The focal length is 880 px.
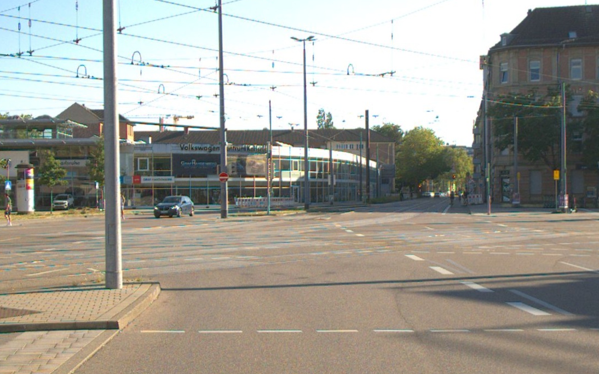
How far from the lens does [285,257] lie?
70.3 feet

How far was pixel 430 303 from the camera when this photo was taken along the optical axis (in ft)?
44.3

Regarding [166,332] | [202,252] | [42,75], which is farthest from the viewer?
[42,75]

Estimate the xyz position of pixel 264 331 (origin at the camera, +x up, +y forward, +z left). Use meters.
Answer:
(-1.61, 10.35, 0.42)

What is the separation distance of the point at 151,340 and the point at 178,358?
1091mm

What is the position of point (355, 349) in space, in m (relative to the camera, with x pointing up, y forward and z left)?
(-1.60, 9.15, -0.58)

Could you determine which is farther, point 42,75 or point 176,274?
point 42,75

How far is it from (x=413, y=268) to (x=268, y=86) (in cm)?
1505

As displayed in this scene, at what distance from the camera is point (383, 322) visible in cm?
1120

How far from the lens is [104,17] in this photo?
43.7ft

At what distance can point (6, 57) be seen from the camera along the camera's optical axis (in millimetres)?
25062

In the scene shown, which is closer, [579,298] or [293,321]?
[293,321]

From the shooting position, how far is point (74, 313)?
34.6 feet

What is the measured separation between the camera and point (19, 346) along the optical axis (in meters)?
8.84

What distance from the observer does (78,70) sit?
29327 mm

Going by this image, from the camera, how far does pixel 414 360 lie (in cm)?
852

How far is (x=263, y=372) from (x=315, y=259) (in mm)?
12790

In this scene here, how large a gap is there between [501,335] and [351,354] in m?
2.33

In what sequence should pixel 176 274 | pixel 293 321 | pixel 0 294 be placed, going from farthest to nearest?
pixel 176 274 > pixel 0 294 > pixel 293 321

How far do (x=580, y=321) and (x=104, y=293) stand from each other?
6.60m

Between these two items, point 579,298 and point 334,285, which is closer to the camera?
point 579,298

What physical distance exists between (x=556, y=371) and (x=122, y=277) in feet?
33.4

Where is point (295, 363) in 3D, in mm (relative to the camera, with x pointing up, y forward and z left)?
(-1604, 8403, 40)
